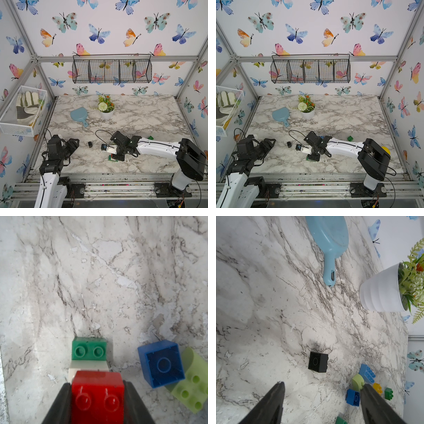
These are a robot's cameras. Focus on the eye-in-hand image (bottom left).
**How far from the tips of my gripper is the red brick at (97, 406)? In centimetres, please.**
Distance is 1.8 cm.

